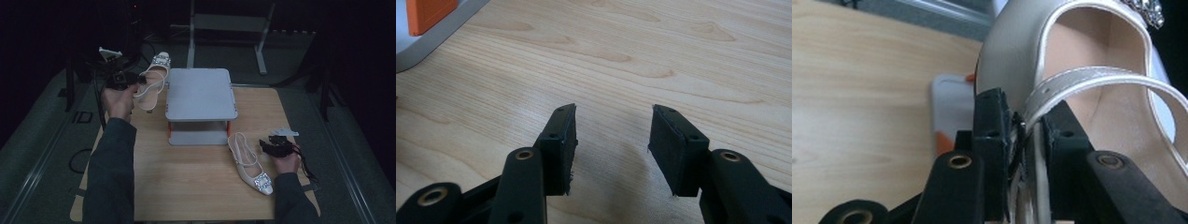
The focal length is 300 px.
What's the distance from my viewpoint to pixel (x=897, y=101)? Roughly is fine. The camera sees pixel (x=897, y=101) at a depth of 15 inches.
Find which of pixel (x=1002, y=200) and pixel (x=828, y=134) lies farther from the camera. Of the two, pixel (x=1002, y=200) and pixel (x=828, y=134), the farther is pixel (x=828, y=134).
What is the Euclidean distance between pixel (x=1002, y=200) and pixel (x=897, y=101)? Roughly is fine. The vector from pixel (x=1002, y=200) to pixel (x=897, y=101) has a length of 12 inches.
